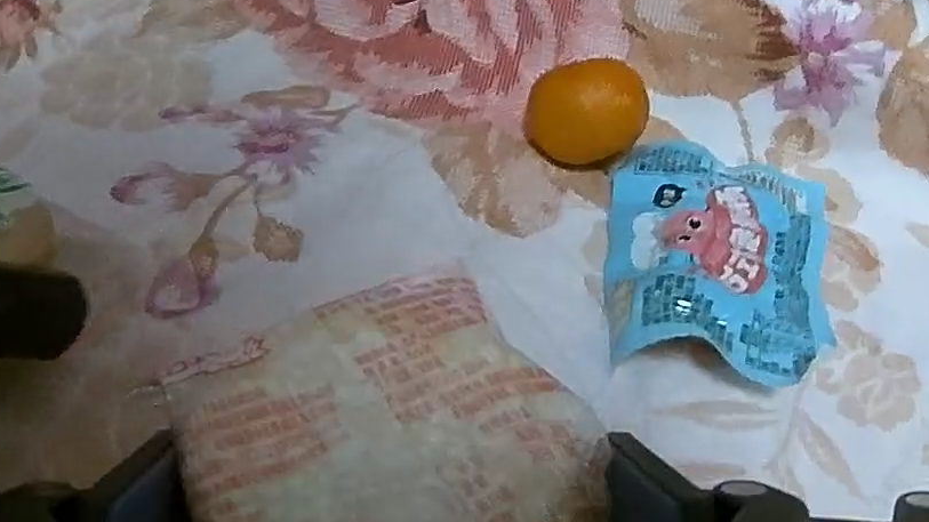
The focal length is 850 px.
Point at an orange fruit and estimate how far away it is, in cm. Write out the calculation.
Location: (584, 111)
Edge pixels: (523, 114), (649, 114)
Apparent size = 649 - 523 = 126 px
True size ≈ 3.7 cm
Distance = focal length × true size / apparent size = 850 × 3.7 / 126 = 25.0 cm
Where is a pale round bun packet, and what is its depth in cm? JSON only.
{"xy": [391, 487], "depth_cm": 12.3}
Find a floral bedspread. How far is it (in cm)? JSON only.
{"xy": [363, 2], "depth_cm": 28.4}
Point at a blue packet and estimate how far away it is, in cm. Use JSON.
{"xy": [715, 270], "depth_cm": 20.3}
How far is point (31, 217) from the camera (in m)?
0.168
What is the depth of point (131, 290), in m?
0.196
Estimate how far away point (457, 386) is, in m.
0.138
